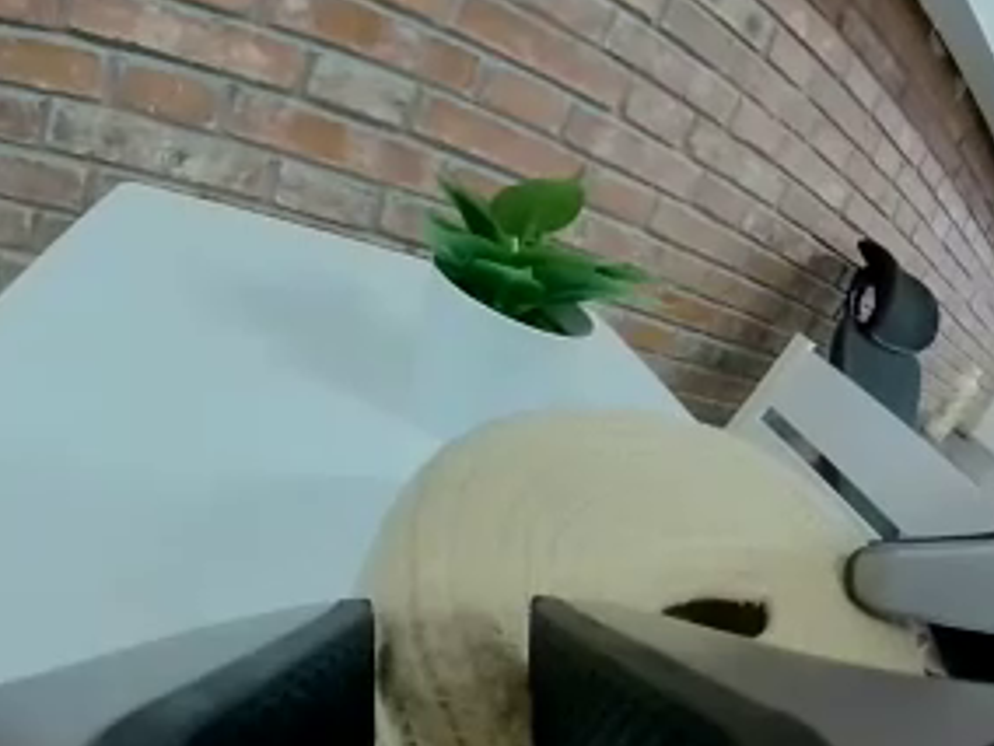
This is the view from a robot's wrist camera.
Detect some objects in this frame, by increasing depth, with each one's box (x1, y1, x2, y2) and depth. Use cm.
1. green potted plant: [416, 179, 648, 434], 29.2 cm
2. black office chair: [826, 238, 942, 427], 71.5 cm

